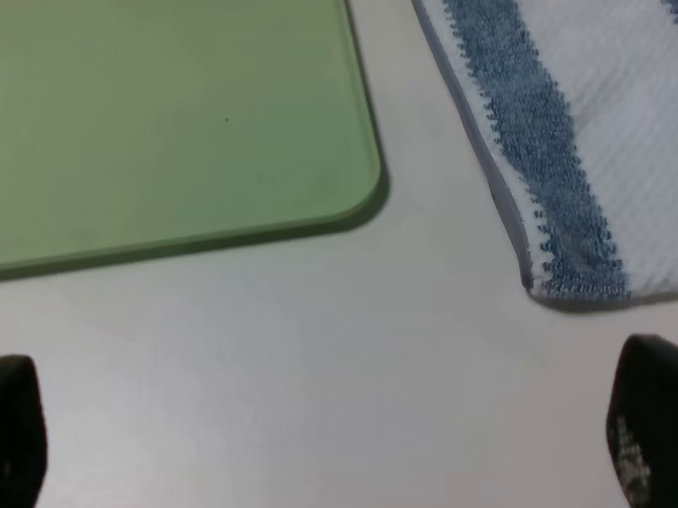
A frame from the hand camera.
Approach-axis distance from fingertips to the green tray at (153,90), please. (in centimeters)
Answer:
36.1 centimeters
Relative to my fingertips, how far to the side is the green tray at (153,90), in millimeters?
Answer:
left 92 millimeters
